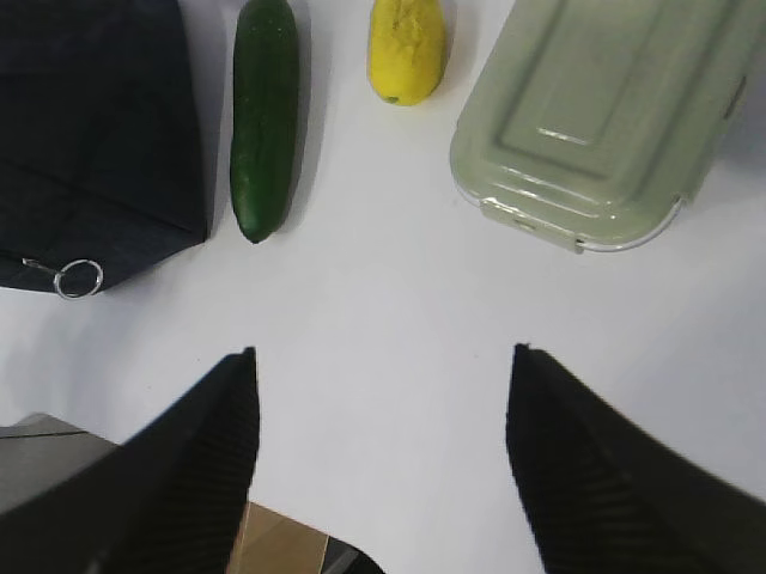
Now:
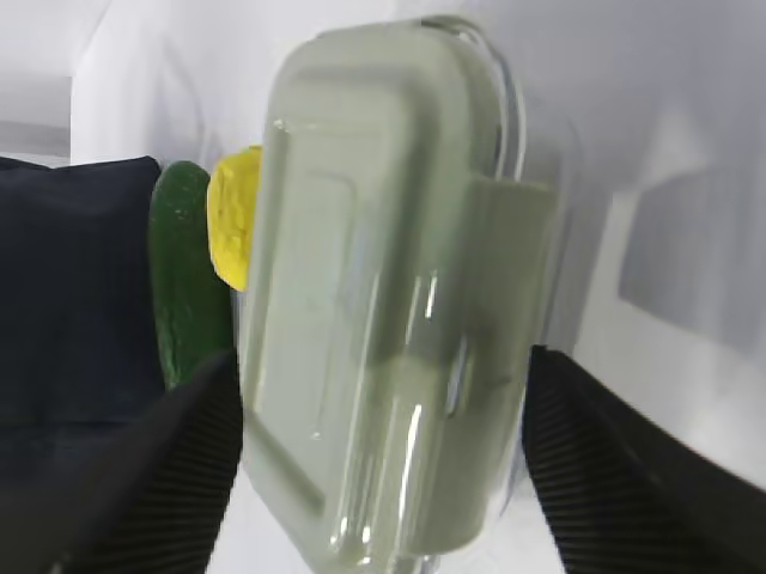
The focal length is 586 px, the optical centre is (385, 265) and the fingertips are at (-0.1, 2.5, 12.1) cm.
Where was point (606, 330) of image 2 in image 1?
out of view
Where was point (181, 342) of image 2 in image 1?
[267, 140]
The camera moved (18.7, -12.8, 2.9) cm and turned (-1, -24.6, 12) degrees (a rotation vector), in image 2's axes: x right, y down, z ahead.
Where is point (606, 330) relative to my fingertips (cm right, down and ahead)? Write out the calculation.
Match in image 1: out of view, so can't triangulate
Depth by eye ≈ 15.1 cm
Right of the camera = (x - centre x) * depth / focal length = (606 - 385) * 15.1 / 586 = 5.7 cm
Down from the camera = (y - centre y) * depth / focal length = (330 - 265) * 15.1 / 586 = 1.7 cm
Offset = (right, down, depth) - fingertips = (5.7, 1.7, 15.1) - (-0.1, 2.5, 12.1) = (5.8, -0.8, 3.0) cm
Between the fingers? no
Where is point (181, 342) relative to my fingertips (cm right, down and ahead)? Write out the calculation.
Match in image 1: (267, 140)
Lens distortion: small
Without the rotation = (267, 140) rotated by (1, 24.6, -12) degrees = (496, 130)
Disparity in x = 496 - 181 = 315 px
Pixels from centre = 496 - 385 = 111 px
Depth = (focal length * move right - pixels from centre * move ahead) / disparity = (586 * 18.7 - 111 * 2.9) / 315 = (10958.2 - 321.9) / 315 = 10636.3 / 315 = 33.8 cm
Right of the camera = (x - centre x) * depth / focal length = (181 - 385) * 33.8 / 586 = -11.8 cm
Down from the camera = (y - centre y) * depth / focal length = (342 - 265) * 33.8 / 586 = 4.4 cm
Offset = (right, down, depth) - fingertips = (-11.8, 4.4, 33.8) - (-0.1, 2.5, 12.1) = (-11.7, 1.9, 21.7) cm
Between the fingers? no
